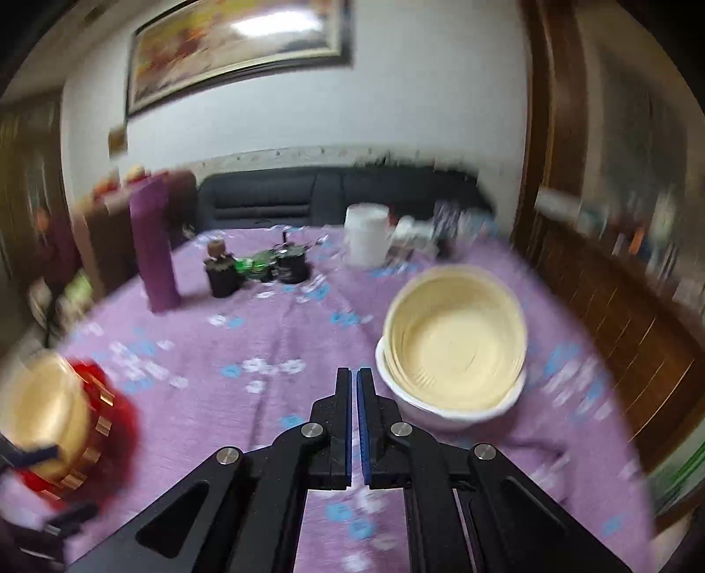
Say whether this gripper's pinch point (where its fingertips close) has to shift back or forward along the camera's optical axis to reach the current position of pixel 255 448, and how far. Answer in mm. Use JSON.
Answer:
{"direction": "forward", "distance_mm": 94}

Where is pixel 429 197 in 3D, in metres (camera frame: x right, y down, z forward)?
(0.464, -0.603, 1.410)

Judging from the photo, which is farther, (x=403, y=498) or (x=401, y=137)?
(x=401, y=137)

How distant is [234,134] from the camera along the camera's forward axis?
1.487 meters

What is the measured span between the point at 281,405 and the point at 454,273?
23.1cm

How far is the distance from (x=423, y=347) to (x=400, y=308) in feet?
0.195

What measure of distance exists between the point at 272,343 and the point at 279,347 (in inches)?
0.53

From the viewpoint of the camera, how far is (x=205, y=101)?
1327 mm

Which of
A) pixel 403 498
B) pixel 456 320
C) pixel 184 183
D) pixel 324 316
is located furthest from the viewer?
pixel 184 183

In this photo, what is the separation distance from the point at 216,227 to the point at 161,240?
130.1 cm

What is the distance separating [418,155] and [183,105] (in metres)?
1.777

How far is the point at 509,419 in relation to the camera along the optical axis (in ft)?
0.799

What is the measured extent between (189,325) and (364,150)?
5.148ft

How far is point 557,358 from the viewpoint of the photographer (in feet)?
0.972

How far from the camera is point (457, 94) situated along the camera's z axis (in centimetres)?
124.4

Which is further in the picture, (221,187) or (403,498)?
(221,187)

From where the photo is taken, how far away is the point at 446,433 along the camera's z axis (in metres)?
0.239

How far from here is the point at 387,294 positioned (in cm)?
46.3

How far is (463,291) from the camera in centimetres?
28.4

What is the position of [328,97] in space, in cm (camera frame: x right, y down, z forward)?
(-12.2, -129.8, 134.2)

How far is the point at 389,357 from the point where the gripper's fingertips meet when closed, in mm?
142

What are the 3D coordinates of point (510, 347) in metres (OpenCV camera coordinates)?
(0.171, 0.046, 0.245)

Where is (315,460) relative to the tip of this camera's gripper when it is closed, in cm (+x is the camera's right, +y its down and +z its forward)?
(-1.1, 0.9, -6.0)

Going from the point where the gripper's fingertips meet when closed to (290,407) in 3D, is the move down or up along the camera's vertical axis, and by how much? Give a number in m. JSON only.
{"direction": "down", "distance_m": 0.074}

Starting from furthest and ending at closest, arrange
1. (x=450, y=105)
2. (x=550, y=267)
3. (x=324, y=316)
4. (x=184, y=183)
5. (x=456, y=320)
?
(x=184, y=183) → (x=450, y=105) → (x=550, y=267) → (x=324, y=316) → (x=456, y=320)

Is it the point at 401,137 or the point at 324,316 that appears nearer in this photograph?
the point at 324,316

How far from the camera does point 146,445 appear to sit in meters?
0.198
